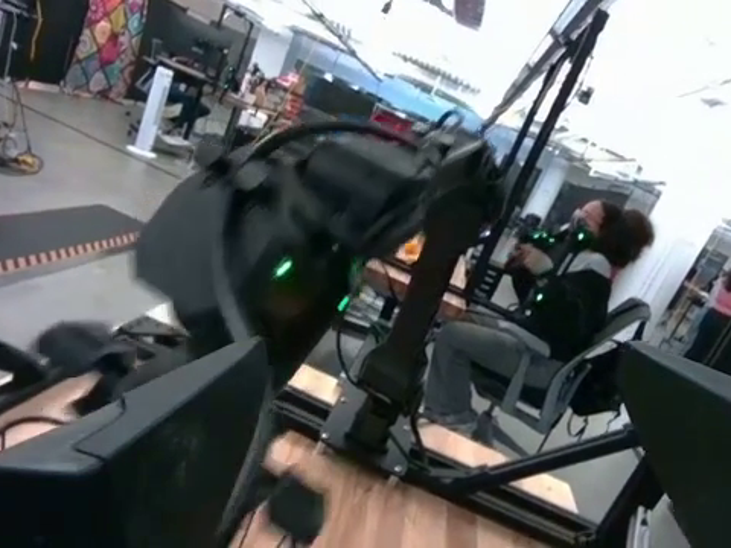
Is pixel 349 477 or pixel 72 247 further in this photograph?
pixel 72 247

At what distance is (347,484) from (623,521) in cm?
37.4

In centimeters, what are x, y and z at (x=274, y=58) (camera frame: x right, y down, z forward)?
(-96.0, -231.4, 539.4)

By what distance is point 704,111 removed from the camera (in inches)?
164.71

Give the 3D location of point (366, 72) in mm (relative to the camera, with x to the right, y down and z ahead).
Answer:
(18, -2137, 5244)

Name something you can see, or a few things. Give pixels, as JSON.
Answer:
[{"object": "table", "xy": [443, 302]}]

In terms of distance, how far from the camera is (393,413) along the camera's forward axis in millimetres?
663

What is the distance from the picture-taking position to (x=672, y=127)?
14.148ft

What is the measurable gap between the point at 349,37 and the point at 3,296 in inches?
165.59

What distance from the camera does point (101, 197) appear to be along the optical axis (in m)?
3.73

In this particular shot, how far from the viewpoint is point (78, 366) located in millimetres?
630

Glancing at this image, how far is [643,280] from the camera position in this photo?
15.032 feet

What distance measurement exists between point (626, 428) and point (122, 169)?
186.91 inches

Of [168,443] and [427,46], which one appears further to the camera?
[427,46]

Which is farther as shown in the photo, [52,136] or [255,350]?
[52,136]

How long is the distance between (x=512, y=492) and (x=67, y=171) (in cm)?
425.5

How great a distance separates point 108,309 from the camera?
2.42m

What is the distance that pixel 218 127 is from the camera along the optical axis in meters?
5.54
